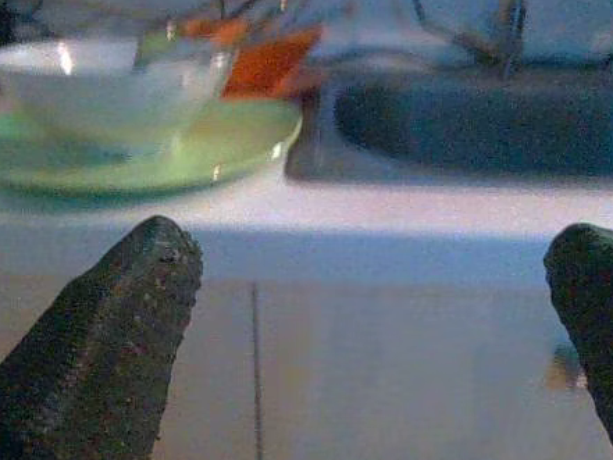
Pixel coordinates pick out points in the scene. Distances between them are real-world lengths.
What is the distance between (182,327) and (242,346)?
256 millimetres

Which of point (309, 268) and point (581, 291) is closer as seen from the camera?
point (581, 291)

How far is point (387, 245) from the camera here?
1.000 ft

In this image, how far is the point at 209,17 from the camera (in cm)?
73.9

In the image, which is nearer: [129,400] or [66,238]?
[129,400]

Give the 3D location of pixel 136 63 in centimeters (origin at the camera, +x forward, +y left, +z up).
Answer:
(44.6, 13.6, 13.3)

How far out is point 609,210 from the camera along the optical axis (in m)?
0.323

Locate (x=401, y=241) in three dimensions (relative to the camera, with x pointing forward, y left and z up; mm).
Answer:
(304, -51, -6)

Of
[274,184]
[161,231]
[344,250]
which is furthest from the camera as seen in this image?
[274,184]

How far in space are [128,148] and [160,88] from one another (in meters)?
0.050

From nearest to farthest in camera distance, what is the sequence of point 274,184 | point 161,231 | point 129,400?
1. point 129,400
2. point 161,231
3. point 274,184

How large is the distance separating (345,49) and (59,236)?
0.553 m

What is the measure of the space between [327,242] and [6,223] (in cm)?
17.7

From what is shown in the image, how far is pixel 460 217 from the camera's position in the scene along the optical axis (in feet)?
1.052

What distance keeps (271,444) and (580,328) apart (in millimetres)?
332

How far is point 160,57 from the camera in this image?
1.435 feet

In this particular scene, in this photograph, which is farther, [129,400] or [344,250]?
[344,250]

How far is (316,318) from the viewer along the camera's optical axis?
12.96 inches

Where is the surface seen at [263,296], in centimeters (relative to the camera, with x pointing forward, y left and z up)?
(32.3, 2.5, -3.8)

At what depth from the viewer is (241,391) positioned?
365 mm

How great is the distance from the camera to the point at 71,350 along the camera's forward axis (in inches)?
2.62

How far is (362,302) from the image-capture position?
12.63 inches

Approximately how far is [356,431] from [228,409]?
8.6cm
